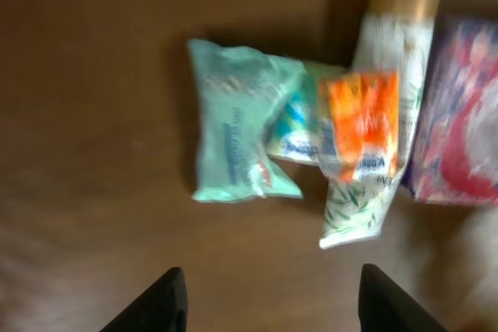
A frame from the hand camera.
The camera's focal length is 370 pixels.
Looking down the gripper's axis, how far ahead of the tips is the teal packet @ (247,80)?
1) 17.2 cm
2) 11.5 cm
1
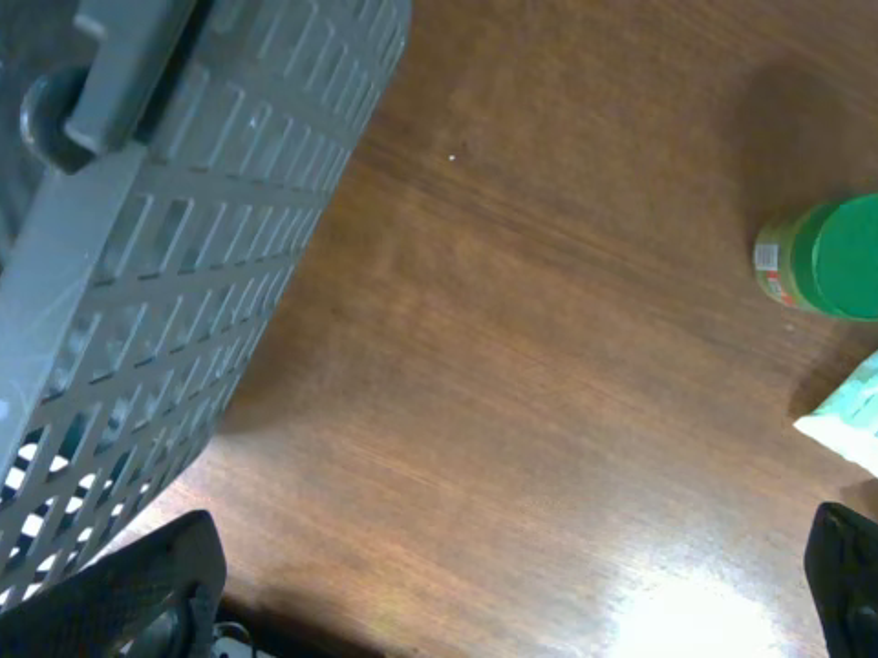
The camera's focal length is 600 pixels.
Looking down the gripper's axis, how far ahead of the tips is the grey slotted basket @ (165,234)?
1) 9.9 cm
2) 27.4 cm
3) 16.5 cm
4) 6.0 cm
1
